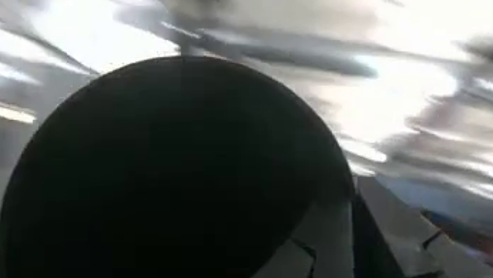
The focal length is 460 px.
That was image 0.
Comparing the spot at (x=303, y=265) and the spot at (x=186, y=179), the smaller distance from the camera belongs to the spot at (x=303, y=265).
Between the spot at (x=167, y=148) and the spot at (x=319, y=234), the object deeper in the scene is the spot at (x=167, y=148).
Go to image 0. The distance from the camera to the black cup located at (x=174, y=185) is 12.8 centimetres.
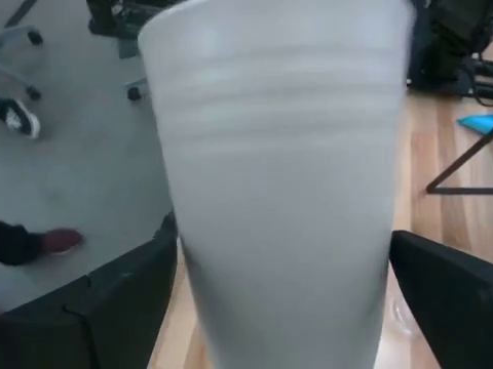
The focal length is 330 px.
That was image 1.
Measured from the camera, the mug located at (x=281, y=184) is 8.3 centimetres away.
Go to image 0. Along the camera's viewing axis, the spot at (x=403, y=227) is 7.7 centimetres out.
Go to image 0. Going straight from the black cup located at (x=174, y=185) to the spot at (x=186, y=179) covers 0.4 centimetres.
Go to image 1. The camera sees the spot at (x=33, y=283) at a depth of 124.1 centimetres.
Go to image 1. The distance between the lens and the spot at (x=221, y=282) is 9.7 centimetres.
